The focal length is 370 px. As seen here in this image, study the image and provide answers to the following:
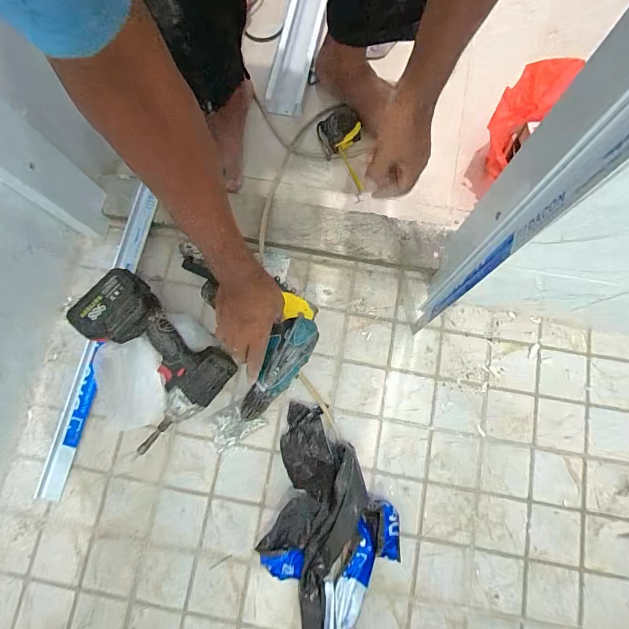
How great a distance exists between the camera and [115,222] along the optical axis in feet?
2.276

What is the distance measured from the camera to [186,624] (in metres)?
0.557

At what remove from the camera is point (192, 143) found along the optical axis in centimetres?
38.1

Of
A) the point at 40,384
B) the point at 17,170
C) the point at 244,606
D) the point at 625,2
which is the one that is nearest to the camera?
the point at 17,170

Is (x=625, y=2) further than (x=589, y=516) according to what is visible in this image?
Yes

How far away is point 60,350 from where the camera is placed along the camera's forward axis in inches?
25.72

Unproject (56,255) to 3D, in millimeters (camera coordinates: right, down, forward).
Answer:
(-447, -102, 642)

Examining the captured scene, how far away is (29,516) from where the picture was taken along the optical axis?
1.945 feet

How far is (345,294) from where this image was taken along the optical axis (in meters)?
0.664

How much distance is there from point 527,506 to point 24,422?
2.738 feet

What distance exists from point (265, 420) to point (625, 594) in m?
0.601

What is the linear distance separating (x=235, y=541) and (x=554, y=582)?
1.602 ft

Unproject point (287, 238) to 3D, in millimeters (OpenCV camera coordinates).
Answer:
(-47, -132, 644)

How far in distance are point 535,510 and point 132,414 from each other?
65.0 centimetres

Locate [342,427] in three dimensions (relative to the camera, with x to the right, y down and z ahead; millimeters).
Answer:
(46, 186, 610)

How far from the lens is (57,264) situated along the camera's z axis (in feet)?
2.129

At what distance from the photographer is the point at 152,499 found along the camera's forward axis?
0.593m

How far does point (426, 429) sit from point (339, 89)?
2.159 feet

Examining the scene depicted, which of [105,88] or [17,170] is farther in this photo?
[17,170]

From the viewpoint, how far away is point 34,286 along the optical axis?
0.600 m

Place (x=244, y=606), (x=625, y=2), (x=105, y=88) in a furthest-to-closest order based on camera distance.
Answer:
(x=625, y=2) > (x=244, y=606) > (x=105, y=88)

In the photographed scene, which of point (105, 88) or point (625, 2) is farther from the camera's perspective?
point (625, 2)

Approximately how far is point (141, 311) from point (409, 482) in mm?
503
